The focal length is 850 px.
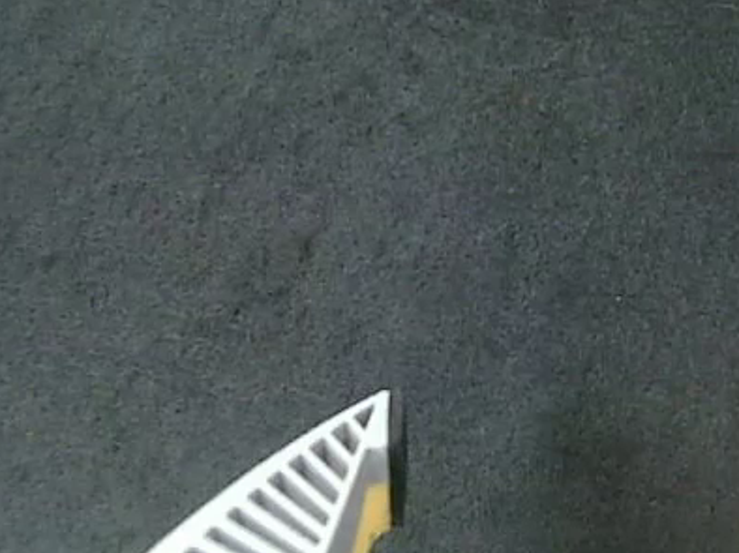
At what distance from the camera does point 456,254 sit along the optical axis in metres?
0.19

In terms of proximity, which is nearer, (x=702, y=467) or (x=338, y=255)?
(x=702, y=467)

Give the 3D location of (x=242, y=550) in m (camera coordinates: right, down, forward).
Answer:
(-0.014, 0.031, 0.097)

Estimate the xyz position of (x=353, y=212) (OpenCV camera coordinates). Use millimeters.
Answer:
(-4, -14, 192)

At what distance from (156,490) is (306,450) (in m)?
0.08

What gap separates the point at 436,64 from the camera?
0.20 metres

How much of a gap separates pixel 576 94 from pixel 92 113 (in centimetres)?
11.5

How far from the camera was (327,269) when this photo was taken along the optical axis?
0.621 feet

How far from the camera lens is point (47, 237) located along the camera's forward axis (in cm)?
20.3

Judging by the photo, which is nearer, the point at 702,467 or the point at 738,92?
the point at 702,467

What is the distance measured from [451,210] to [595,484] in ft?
0.22

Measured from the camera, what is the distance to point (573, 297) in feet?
0.59

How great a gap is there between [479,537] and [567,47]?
4.40 inches

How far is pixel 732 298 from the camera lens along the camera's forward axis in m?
0.17

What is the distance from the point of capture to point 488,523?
0.550 feet

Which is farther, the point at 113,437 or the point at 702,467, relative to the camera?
the point at 113,437

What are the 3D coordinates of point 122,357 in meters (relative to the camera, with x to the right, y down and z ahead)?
(-0.053, 0.018, 0.191)

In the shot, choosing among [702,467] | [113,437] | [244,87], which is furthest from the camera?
[244,87]

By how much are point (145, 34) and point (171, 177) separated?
0.130 feet

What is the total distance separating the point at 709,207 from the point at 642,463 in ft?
0.19

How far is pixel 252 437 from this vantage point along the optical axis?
0.18 meters

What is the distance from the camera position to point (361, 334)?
0.18 metres

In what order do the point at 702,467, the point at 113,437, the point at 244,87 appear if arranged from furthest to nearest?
1. the point at 244,87
2. the point at 113,437
3. the point at 702,467
